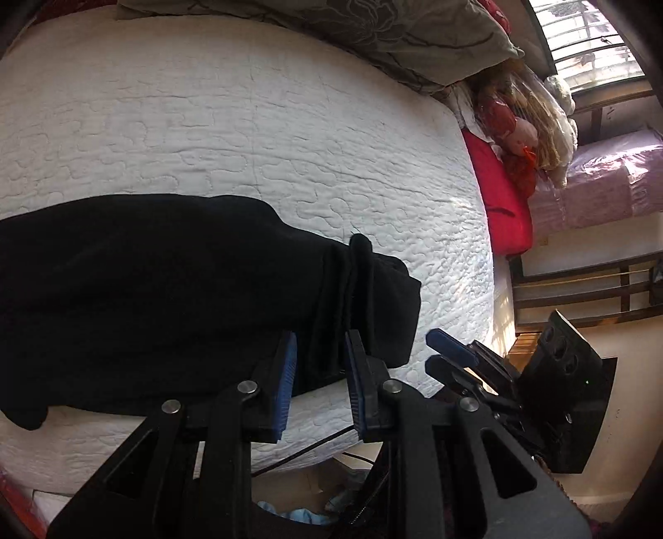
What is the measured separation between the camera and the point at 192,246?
5.28 inches

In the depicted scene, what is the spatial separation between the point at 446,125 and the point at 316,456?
0.660 m

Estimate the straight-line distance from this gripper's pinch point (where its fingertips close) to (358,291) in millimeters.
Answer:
60

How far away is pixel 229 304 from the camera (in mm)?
136

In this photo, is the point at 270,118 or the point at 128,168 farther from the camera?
the point at 270,118

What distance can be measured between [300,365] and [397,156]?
11.36 inches

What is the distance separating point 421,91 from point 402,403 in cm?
60.0

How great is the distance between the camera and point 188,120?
0.161m

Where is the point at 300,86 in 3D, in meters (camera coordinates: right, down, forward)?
(-0.021, -0.209, 0.231)

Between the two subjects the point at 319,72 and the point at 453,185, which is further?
the point at 453,185

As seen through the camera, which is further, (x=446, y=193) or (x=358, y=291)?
(x=446, y=193)

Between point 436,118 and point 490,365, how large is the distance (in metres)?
0.493

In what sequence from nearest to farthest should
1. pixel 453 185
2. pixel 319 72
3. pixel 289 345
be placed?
1. pixel 289 345
2. pixel 319 72
3. pixel 453 185

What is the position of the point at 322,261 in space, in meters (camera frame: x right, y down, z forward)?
(0.002, -0.008, 0.172)

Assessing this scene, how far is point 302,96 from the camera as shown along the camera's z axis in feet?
0.754

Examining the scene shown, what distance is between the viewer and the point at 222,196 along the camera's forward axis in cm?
15.9

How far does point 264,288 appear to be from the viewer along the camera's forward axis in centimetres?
15.4

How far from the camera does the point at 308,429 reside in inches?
8.31

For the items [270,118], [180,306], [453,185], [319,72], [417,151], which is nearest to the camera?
[180,306]

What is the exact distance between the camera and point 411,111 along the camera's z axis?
37.3 centimetres

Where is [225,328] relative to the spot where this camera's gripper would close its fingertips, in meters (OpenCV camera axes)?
(-0.053, -0.004, 0.006)

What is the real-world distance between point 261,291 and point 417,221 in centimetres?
24.6

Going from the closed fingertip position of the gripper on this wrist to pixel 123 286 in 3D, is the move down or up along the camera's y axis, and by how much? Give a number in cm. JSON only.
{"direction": "up", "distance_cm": 2.8}

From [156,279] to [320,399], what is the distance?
0.174 m

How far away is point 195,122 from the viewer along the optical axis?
0.164 meters

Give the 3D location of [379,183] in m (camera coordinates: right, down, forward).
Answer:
(0.071, -0.106, 0.283)

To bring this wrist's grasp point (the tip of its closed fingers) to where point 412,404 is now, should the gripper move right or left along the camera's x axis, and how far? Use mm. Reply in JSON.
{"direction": "right", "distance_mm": 28}
